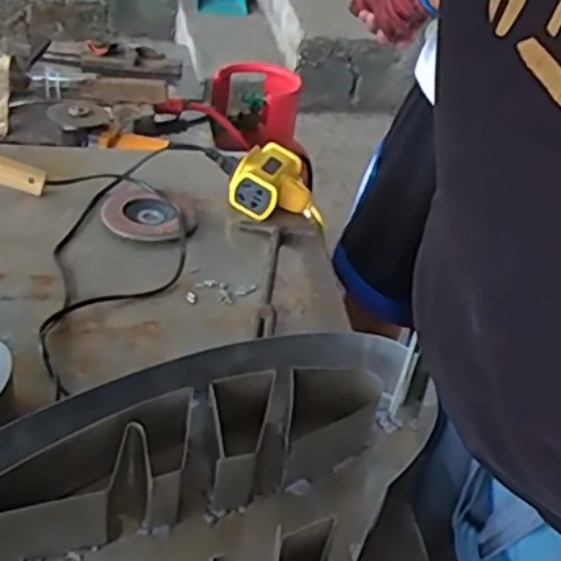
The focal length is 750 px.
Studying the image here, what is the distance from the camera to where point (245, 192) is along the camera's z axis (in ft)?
2.54

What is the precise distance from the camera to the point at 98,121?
1.14m

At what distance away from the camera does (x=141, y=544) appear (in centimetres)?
46.3

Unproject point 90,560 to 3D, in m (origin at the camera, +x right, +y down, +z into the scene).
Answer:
(-0.114, 0.166, 0.449)

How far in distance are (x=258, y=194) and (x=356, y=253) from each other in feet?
1.19

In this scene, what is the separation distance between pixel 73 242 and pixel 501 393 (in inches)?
21.03

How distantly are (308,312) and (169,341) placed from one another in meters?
0.14

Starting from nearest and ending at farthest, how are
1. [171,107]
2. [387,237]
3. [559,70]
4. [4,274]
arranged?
[559,70] < [4,274] < [387,237] < [171,107]

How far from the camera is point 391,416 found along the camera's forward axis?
1.870 ft

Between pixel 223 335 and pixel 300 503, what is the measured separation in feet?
0.54

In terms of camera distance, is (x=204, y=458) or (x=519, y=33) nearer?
(x=519, y=33)

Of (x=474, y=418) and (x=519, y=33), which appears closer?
(x=519, y=33)

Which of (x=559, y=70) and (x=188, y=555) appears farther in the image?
(x=188, y=555)

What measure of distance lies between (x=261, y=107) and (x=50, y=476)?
1310 millimetres

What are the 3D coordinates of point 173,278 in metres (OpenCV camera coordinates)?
(-0.098, -0.002, 0.677)

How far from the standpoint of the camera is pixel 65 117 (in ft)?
3.66

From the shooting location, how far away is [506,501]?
0.48m

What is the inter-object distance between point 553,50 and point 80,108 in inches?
41.51

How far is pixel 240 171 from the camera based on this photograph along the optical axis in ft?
2.57

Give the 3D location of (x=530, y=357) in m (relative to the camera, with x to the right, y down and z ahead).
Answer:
(0.071, 0.022, 0.221)

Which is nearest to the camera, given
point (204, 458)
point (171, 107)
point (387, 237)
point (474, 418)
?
point (474, 418)

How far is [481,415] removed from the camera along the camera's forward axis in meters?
0.30

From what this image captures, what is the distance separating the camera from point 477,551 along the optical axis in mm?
497
